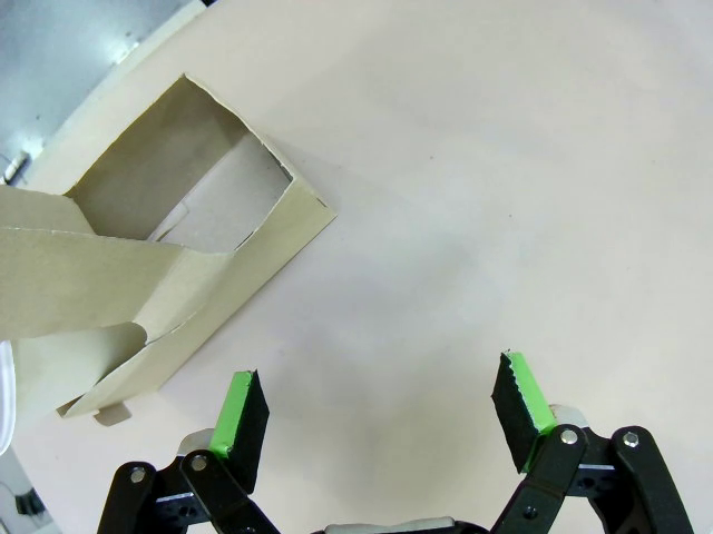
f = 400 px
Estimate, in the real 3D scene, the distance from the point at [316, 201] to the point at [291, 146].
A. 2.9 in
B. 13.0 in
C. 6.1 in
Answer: A. 2.9 in
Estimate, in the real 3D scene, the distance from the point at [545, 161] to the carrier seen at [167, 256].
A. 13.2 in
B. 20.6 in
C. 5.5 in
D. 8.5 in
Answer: D. 8.5 in
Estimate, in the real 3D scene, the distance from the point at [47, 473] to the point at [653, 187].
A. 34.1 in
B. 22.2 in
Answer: B. 22.2 in
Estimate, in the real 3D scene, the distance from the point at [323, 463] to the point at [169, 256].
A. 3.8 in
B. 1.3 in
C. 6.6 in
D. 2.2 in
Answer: C. 6.6 in
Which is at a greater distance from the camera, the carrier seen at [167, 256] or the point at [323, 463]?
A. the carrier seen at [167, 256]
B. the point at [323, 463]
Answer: B. the point at [323, 463]
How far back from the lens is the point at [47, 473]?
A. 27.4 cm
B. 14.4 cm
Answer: A. 27.4 cm
